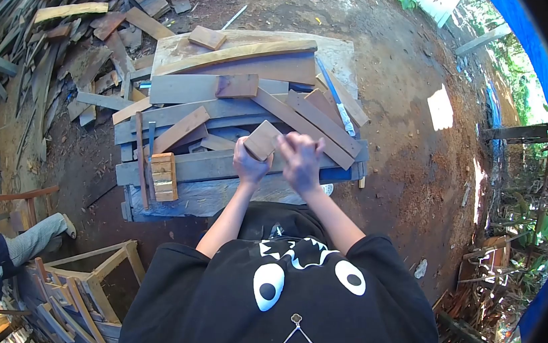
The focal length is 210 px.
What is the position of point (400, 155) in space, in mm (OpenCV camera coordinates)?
(1112, -152, 1556)

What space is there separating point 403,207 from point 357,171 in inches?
47.29

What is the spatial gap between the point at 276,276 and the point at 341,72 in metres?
0.82

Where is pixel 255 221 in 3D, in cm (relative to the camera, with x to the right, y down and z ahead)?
(-4.1, 10.9, 44.2)

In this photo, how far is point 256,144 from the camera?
448mm

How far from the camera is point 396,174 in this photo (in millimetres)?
1528

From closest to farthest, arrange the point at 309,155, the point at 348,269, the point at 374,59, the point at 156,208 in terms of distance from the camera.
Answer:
the point at 348,269 → the point at 309,155 → the point at 156,208 → the point at 374,59

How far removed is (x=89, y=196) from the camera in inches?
45.51

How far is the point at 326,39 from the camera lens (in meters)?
0.74

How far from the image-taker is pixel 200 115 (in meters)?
0.62

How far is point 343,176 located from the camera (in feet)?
2.41

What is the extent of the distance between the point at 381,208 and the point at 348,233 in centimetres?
133.8

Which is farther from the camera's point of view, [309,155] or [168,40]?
[168,40]

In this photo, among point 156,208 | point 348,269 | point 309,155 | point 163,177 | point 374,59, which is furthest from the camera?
point 374,59

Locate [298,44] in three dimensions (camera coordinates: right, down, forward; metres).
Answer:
(0.102, -0.490, 0.679)

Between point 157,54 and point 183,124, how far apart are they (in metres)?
0.38

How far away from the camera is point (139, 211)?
0.61 meters

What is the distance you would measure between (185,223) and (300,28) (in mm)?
1746

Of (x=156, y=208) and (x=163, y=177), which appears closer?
(x=163, y=177)

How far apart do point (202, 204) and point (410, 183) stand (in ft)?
5.78

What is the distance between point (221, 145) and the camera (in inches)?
26.40

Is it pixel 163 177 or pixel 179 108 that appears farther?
pixel 179 108

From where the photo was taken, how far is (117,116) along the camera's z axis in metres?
0.59
